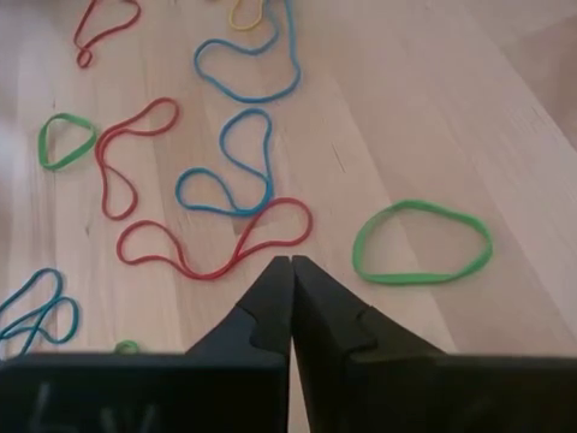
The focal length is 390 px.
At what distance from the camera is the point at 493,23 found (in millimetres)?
253

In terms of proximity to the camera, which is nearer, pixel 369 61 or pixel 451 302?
pixel 451 302

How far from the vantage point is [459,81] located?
0.244m

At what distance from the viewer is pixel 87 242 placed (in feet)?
0.889

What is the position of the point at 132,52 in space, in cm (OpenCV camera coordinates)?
(-13.9, -14.6, 33.5)

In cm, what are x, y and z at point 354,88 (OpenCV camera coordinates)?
(4.2, -8.4, 26.2)

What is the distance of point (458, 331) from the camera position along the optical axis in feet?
0.641

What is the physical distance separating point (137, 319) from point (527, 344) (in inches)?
8.24

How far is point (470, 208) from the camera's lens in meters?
0.215

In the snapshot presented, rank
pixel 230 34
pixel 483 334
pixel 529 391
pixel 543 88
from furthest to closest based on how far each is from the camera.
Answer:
pixel 230 34 > pixel 543 88 > pixel 483 334 > pixel 529 391

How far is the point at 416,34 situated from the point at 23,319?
334 mm

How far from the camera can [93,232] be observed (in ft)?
0.896

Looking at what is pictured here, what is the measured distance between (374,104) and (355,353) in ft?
0.714

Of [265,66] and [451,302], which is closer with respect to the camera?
[451,302]

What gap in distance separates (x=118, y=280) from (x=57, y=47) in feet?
0.890

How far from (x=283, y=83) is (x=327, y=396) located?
0.242 metres

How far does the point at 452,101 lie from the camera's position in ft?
0.788

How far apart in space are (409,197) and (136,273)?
177 mm

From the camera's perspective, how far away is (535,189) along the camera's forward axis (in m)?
0.211

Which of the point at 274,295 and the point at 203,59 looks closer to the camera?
the point at 274,295

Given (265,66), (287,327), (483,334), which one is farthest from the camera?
(265,66)

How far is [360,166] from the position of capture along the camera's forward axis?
0.787 ft

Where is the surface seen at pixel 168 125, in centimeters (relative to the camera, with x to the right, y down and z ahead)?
(-9.2, -6.9, 29.0)
